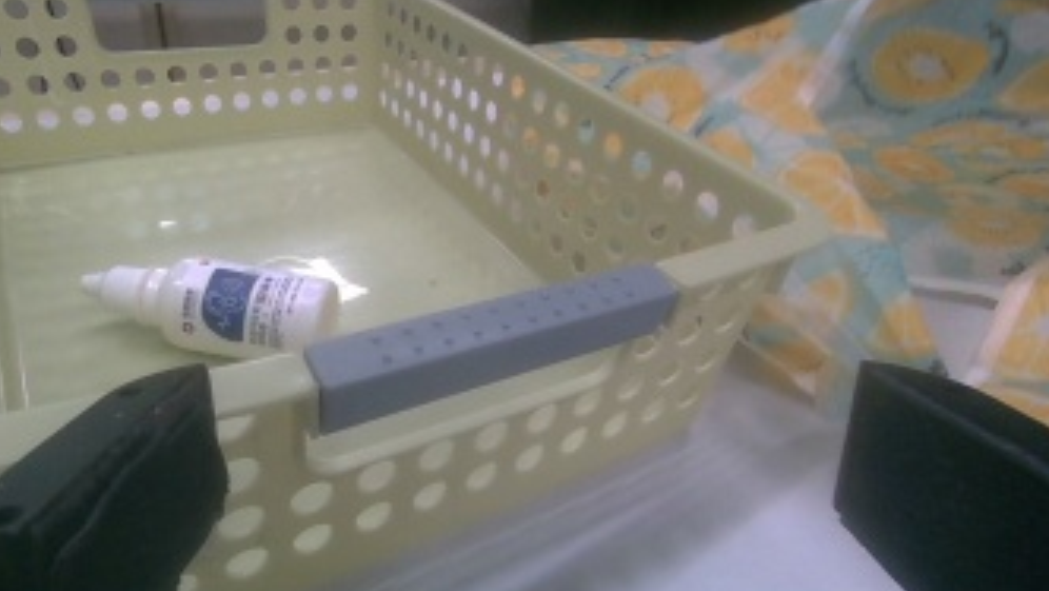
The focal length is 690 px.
> If a depth cutoff kept only the closer of the small white bottle seen at (232, 308) and the grey handle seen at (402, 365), would the small white bottle seen at (232, 308) be cut out?
yes
> In a camera coordinate system whose z axis points into the scene, would the small white bottle seen at (232, 308) sit at a higher z than the grey handle?
yes
> To close the gap between the small white bottle seen at (232, 308) and the grey handle by moving only the grey handle, which way should the arm slide it in the image, right or left?
left
> Which border of the image, right or left, is nearer to the small white bottle seen at (232, 308)?
left
